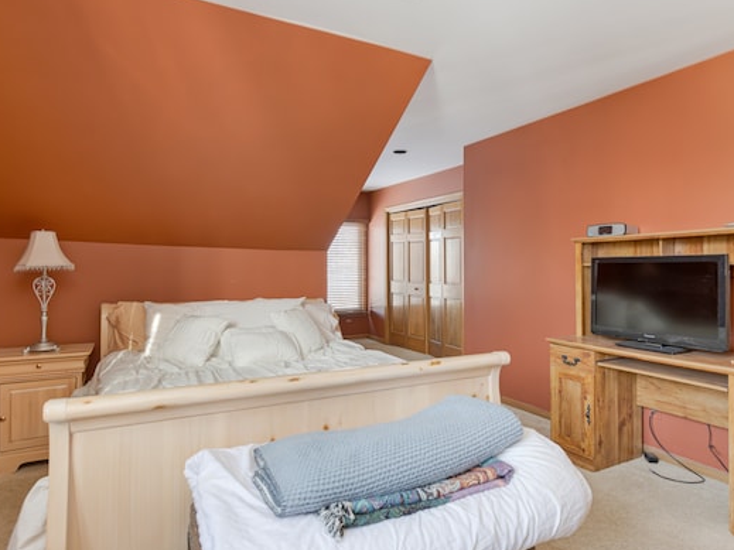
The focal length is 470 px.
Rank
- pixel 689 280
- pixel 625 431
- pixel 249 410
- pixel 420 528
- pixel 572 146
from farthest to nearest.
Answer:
pixel 572 146, pixel 625 431, pixel 689 280, pixel 249 410, pixel 420 528

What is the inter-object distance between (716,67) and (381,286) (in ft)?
15.8

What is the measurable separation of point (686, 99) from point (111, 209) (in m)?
3.89

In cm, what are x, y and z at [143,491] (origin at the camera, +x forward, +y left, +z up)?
(156, 71, -70)

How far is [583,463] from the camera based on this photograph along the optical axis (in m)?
2.90

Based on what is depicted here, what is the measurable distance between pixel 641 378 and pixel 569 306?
718 millimetres

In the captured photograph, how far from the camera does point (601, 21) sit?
232 centimetres

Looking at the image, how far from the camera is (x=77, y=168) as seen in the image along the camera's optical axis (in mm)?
3109

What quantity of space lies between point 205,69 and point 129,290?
1951 mm

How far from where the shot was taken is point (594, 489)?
260 centimetres

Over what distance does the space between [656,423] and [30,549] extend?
333 cm

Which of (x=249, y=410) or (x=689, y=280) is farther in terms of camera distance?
(x=689, y=280)

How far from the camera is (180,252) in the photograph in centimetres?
400

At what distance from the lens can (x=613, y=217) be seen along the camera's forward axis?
3266 millimetres

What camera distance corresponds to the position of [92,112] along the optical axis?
275cm

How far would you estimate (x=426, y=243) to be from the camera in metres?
6.01

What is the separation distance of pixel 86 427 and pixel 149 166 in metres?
2.19

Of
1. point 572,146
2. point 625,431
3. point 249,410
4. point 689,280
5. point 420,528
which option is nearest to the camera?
point 420,528

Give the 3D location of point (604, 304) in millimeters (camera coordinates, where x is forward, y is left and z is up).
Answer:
(3023, -1551, -193)

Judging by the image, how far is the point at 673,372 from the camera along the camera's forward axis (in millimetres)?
2552

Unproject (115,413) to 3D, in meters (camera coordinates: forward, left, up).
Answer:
(1.47, 0.75, -0.42)

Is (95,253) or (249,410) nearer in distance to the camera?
(249,410)

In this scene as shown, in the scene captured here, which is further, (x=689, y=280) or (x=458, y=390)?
(x=689, y=280)
